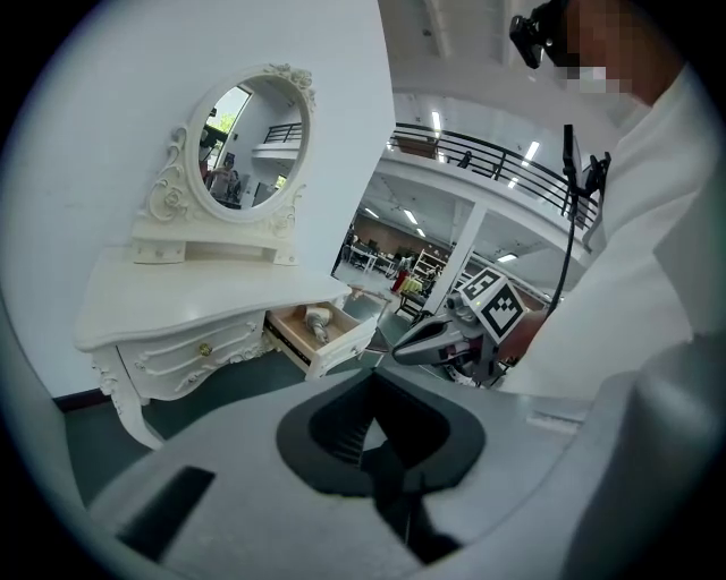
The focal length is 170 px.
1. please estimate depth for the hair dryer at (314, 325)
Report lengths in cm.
62.6 centimetres
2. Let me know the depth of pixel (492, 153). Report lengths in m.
2.244 metres
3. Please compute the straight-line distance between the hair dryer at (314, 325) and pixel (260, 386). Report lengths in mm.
731 millimetres
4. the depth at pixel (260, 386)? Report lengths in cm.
89.7 centimetres
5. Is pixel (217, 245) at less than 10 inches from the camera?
no
